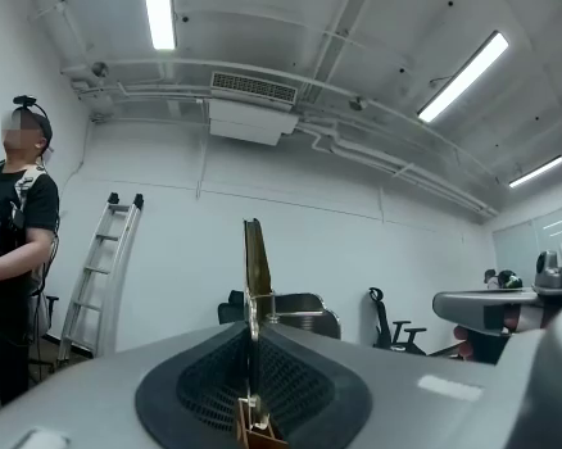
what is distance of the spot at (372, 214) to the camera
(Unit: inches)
Depth: 371.7 in.
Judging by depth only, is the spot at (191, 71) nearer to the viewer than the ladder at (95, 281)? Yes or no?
no
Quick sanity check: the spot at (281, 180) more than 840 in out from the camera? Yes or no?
no
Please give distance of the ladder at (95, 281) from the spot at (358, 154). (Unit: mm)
Around 11849 mm, point to point.
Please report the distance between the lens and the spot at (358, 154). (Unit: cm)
Roughly 844.9 cm from the viewpoint.
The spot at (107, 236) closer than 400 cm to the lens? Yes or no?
no
